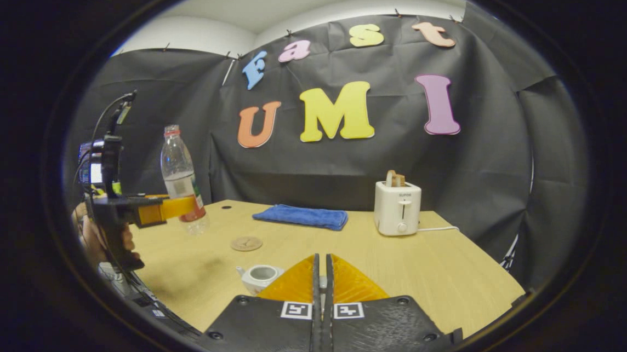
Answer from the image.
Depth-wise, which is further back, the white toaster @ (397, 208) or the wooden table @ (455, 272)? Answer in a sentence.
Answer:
The white toaster sits farther back.
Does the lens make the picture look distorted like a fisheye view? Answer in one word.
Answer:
Yes
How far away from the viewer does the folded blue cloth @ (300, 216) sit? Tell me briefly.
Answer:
Somewhere near 64 centimetres.
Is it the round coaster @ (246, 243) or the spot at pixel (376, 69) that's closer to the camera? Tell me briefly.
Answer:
The round coaster @ (246, 243), I think.
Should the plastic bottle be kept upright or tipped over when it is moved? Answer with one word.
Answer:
Upright
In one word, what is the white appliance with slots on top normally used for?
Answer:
Toasting
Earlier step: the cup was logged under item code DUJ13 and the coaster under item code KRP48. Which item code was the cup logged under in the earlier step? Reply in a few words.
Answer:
Item code DUJ13
